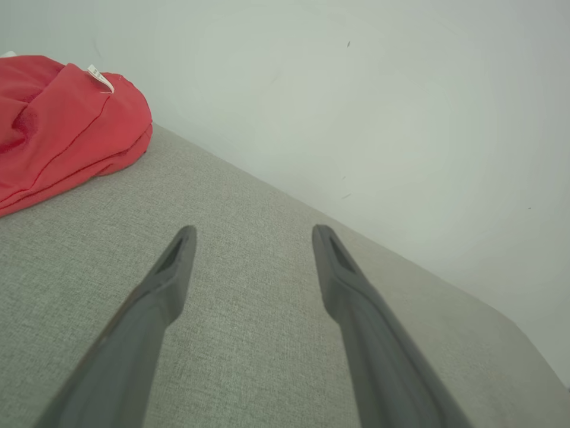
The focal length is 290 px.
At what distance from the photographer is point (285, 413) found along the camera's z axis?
0.19 m

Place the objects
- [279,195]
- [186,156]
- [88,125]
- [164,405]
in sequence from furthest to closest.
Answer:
[279,195], [186,156], [88,125], [164,405]

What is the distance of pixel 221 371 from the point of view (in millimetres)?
188

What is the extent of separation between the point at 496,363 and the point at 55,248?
1.820 ft

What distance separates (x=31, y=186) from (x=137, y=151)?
0.395 ft

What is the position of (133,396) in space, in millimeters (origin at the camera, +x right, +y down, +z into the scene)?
(-32, 39, 55)

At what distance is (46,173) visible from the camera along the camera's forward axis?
0.20 metres

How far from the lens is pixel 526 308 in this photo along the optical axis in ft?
2.84

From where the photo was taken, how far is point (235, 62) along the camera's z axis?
20.57 inches

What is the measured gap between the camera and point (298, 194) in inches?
25.82

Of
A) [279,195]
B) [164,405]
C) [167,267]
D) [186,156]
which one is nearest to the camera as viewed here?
[167,267]

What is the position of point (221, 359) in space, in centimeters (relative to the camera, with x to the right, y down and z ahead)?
(-4.5, 10.4, 19.4)

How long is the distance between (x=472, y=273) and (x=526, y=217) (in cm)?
18.4

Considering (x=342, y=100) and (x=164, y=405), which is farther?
(x=342, y=100)

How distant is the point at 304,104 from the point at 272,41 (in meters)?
0.12

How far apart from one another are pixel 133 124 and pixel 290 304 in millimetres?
253

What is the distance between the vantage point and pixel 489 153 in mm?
634

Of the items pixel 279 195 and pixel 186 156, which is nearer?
pixel 186 156

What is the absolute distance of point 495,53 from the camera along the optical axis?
0.54 m

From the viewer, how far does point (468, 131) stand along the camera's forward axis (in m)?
0.61

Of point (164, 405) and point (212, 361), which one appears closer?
point (164, 405)

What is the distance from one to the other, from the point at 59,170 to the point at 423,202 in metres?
0.68

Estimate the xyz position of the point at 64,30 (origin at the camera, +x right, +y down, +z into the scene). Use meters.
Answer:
(-0.397, -0.336, 0.472)
